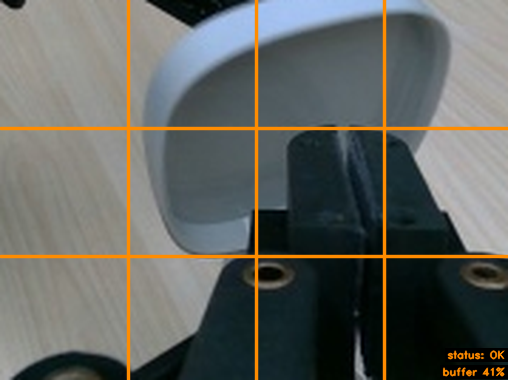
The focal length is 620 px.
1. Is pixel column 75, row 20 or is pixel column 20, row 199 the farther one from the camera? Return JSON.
{"answer": "pixel column 75, row 20"}
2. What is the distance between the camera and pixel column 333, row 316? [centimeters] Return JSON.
{"answer_cm": 8.0}
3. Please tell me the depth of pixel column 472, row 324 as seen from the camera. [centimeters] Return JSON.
{"answer_cm": 6.2}
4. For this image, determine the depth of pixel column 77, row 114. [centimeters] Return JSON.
{"answer_cm": 33.4}
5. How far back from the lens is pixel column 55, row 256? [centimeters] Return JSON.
{"answer_cm": 28.6}
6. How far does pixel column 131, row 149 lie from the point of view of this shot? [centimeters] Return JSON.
{"answer_cm": 32.3}
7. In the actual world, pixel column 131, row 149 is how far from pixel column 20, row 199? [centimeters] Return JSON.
{"answer_cm": 5.8}
